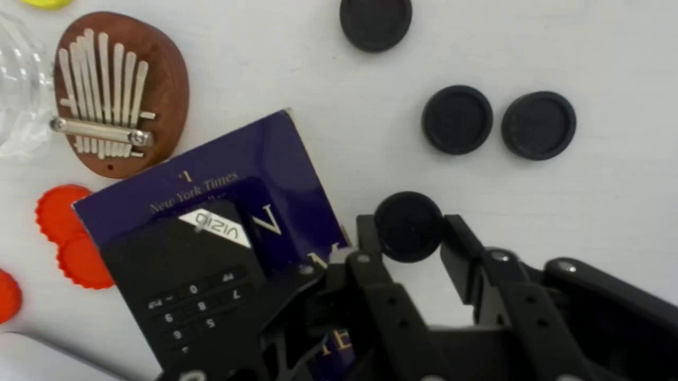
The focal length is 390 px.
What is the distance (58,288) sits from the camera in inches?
8.00

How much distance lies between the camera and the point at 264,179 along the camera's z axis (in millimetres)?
160

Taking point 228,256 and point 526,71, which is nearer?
point 228,256

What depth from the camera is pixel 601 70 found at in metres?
0.175

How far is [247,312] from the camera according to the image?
99 millimetres

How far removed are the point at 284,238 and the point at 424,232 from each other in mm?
60

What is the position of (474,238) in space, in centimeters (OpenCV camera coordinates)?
(4.8, 1.7, 14.2)

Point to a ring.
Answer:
(407, 224)

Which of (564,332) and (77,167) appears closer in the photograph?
(564,332)

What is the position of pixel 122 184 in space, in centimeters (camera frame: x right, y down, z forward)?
(-9.1, -0.3, 16.1)

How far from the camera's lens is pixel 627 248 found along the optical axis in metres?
0.193

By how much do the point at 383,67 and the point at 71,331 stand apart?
21.2 cm

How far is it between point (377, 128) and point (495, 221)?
0.074 meters

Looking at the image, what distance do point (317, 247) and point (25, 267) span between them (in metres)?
0.157

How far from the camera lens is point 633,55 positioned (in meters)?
0.173

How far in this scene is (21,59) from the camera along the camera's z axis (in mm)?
161

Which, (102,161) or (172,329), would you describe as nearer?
(172,329)

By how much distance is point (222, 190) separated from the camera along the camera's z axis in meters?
0.161
